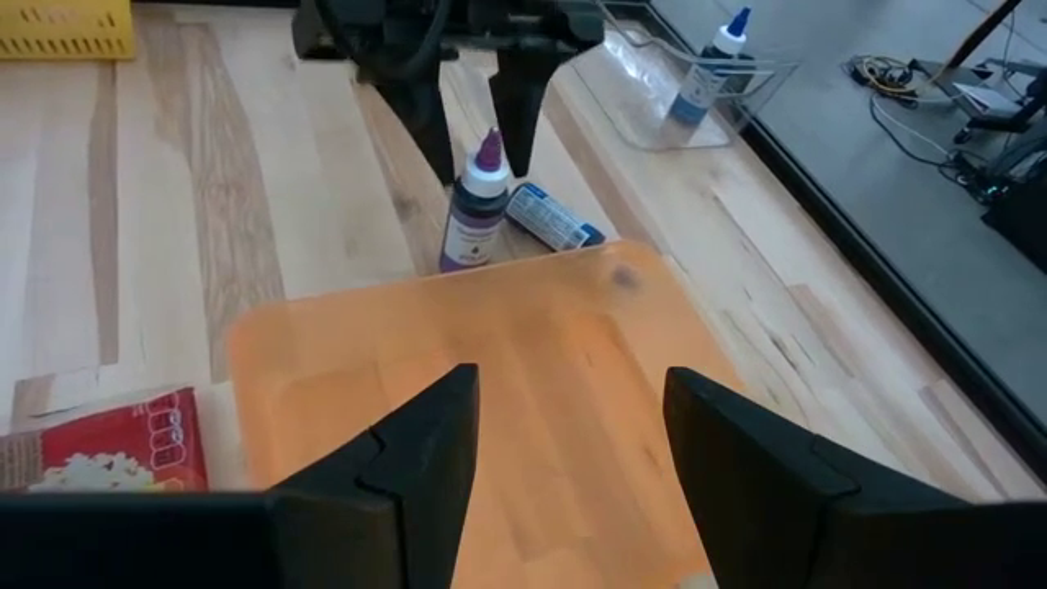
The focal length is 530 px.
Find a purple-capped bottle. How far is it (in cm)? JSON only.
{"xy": [481, 185], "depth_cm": 31.4}
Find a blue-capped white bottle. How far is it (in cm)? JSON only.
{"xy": [707, 76], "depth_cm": 51.6}
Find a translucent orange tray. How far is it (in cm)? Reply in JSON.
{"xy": [576, 321], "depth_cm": 38.2}
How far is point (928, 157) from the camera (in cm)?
266.4
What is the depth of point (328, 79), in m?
0.479
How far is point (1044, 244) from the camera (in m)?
2.262
